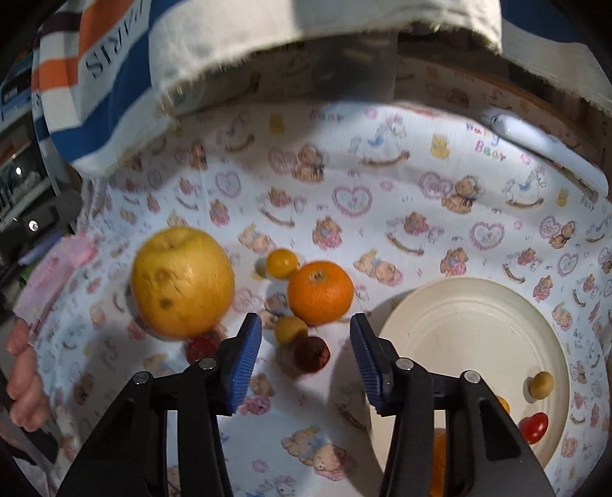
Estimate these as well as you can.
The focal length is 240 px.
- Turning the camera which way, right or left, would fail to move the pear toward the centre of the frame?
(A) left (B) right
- (B) right
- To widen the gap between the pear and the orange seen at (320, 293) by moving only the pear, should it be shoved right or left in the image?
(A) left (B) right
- (A) left
